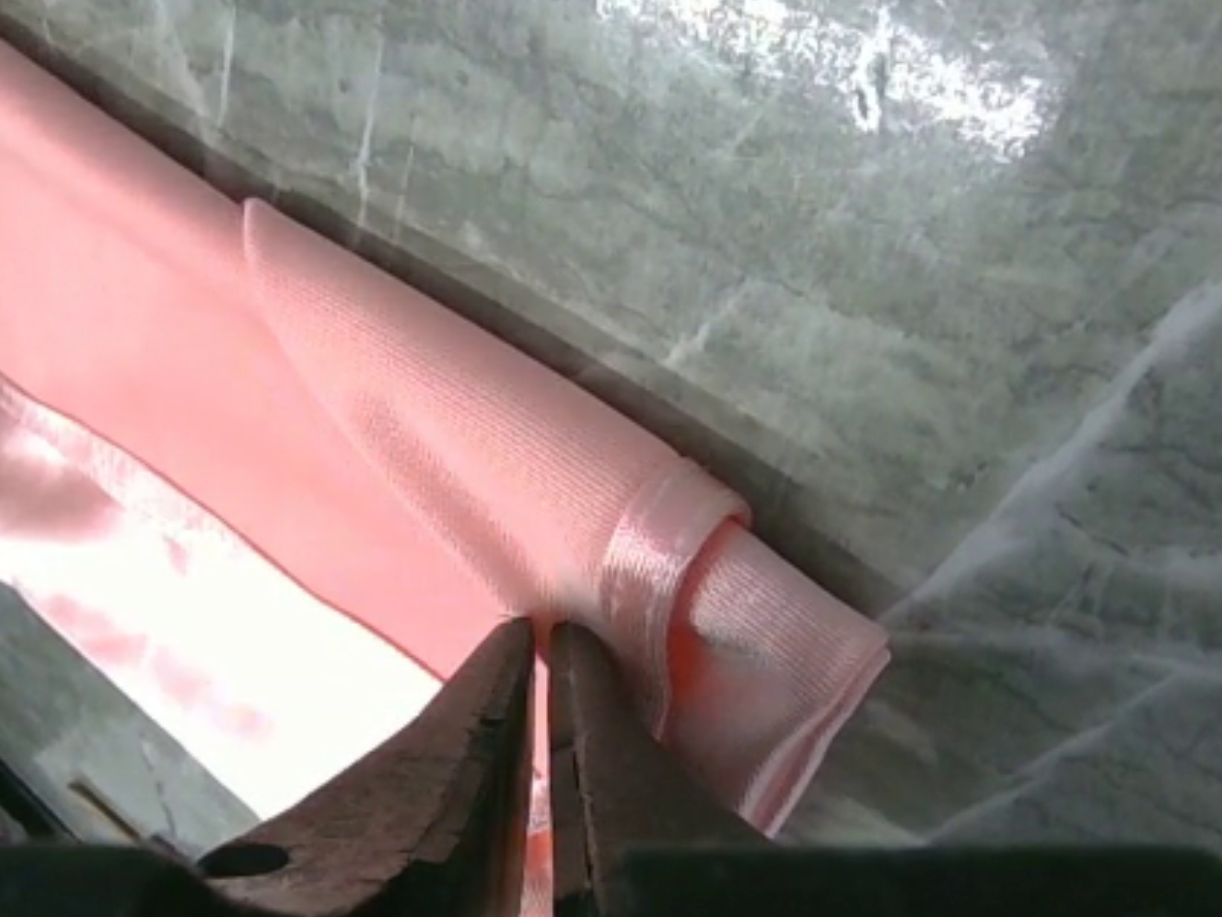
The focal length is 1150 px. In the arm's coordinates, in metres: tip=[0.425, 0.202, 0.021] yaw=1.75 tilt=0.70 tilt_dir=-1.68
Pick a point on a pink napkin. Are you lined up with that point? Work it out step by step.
Pink napkin: at (263, 475)
Spot straight below the gripper: (540, 653)
Gap right in the picture ≈ -0.059 m
Gap up in the picture ≈ 0.000 m
Picture right, in the arm's axes = (cos(yaw), sin(yaw)) = (cos(1.75), sin(1.75)) = (-0.178, 0.984)
Picture up, in the arm's axes = (-sin(yaw), cos(yaw)) = (-0.984, -0.178)
Move = gap right × picture right + gap up × picture up = -0.059 × (-0.178, 0.984) + 0.000 × (-0.984, -0.178) = (0.011, -0.058) m
New position = tip + move = (0.425, 0.202) + (0.011, -0.058) = (0.436, 0.144) m
Length of the move = √(0.011² + (-0.058)²) = 0.059 m
Lined up (within 0.02 m)? 0.059 ≥ 0.02, so no
